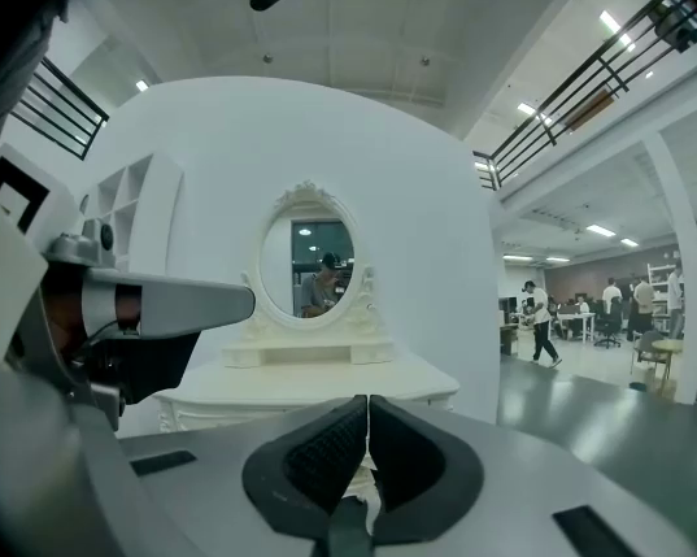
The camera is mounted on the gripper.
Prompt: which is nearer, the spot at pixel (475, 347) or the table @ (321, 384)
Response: the table @ (321, 384)

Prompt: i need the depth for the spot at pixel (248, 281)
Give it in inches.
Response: 34.9 in

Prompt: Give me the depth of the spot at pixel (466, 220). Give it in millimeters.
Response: 1009 mm

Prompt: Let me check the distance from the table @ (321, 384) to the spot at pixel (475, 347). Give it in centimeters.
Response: 85.4 cm

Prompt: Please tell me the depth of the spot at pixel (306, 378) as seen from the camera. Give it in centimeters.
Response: 63.2 cm

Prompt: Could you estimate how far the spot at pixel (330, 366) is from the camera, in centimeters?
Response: 75.2 cm

